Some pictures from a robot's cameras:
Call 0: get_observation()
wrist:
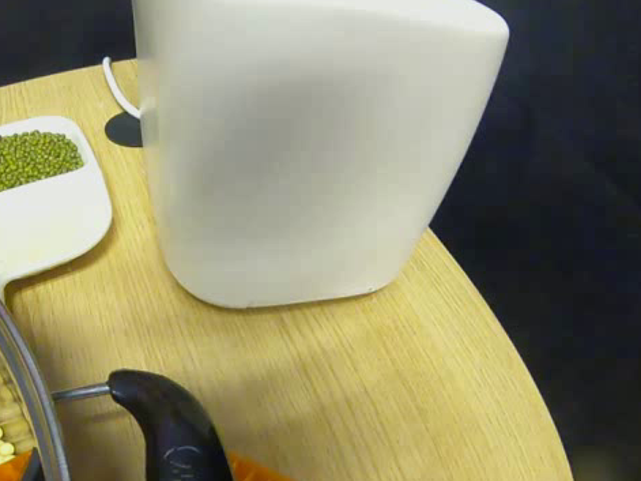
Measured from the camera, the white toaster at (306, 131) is 12.6 centimetres away.
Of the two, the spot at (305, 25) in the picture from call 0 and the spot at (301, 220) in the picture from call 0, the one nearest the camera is the spot at (305, 25) in the picture from call 0.
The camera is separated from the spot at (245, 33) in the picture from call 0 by 9.8 centimetres.
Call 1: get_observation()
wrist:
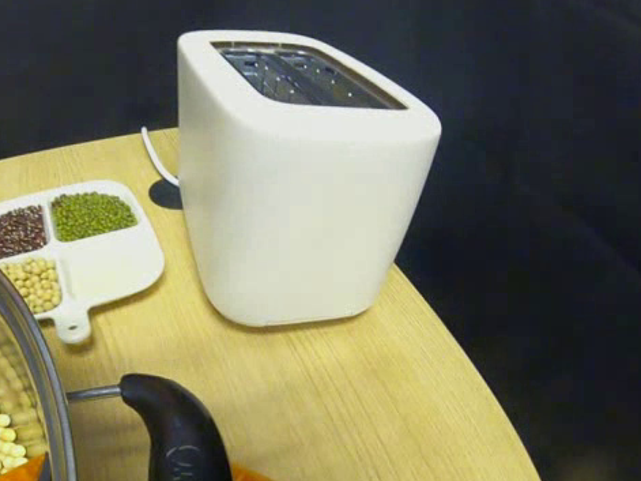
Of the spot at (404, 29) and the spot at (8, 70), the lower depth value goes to the spot at (8, 70).
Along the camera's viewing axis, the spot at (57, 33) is 36.2 centimetres out.
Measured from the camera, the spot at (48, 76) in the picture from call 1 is 38.6 centimetres away.
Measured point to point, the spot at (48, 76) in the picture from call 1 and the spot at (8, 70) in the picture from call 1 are 4.7 centimetres apart.
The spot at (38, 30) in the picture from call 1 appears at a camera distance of 34.7 centimetres.
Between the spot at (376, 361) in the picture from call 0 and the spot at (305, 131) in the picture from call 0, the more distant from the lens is the spot at (376, 361) in the picture from call 0.
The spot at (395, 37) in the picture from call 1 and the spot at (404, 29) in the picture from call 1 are 2.2 centimetres apart.
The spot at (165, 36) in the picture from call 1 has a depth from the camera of 43.2 centimetres.
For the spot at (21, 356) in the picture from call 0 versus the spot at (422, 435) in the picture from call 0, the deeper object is the spot at (422, 435) in the picture from call 0.
